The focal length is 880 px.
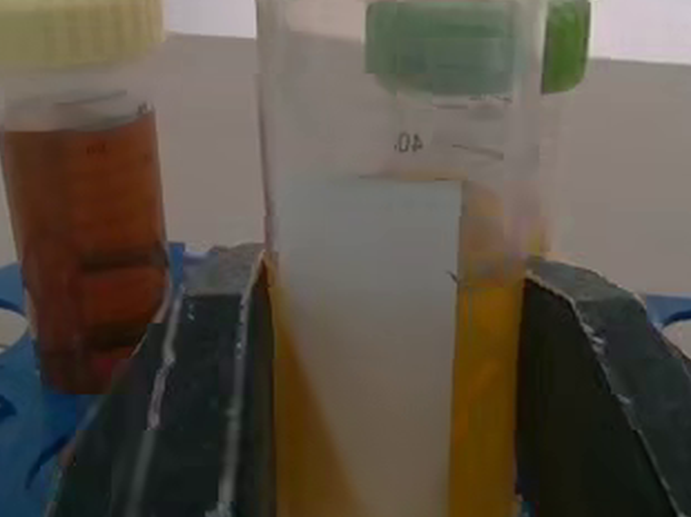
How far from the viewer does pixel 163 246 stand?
161mm

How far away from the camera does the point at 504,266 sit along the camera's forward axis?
8.3cm

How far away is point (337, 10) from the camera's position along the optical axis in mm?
74

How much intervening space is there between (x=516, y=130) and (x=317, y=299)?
0.078 ft

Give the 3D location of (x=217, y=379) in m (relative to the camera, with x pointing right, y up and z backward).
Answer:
(-0.010, -0.009, -0.069)

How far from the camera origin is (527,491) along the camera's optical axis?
0.09 metres

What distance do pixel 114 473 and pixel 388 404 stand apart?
3.0 centimetres

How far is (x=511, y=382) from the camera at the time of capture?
8.9 centimetres

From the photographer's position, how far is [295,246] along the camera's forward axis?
0.271 feet

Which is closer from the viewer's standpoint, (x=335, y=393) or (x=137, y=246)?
(x=335, y=393)

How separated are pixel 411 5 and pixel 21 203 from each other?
9.5 centimetres

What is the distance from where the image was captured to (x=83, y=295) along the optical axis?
0.488 ft

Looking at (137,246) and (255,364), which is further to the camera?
(137,246)

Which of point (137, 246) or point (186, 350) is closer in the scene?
point (186, 350)

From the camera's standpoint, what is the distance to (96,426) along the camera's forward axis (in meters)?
0.07

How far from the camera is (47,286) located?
0.487ft

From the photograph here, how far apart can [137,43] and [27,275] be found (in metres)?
0.04

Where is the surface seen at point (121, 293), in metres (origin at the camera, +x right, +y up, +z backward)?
(-0.039, -0.006, -0.152)

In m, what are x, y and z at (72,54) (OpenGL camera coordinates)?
(-0.043, 0.032, -0.134)
